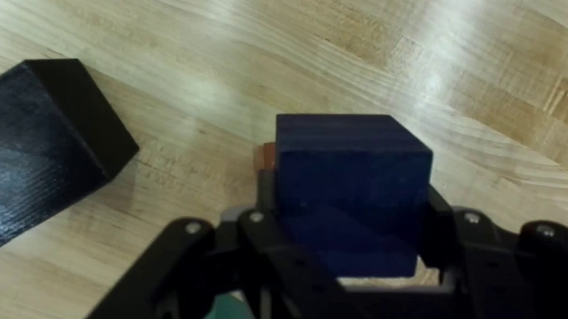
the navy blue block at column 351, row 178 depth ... 0.133 m
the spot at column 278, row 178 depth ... 0.136 m
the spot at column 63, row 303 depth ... 0.266 m
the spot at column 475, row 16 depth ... 0.262 m
